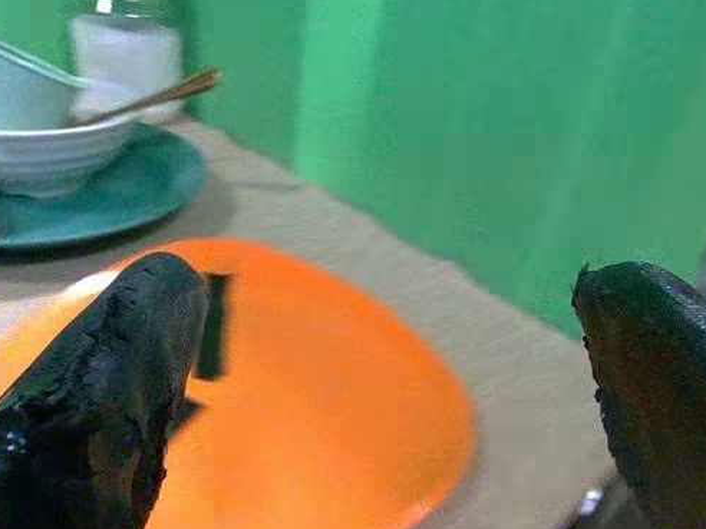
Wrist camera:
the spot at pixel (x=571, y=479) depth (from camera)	10.6 in
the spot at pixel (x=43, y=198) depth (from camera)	15.9 in
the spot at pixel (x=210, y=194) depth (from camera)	18.3 in
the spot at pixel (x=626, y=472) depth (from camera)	3.4 in
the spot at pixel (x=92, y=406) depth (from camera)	2.5 in
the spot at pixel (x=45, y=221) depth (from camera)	15.2 in
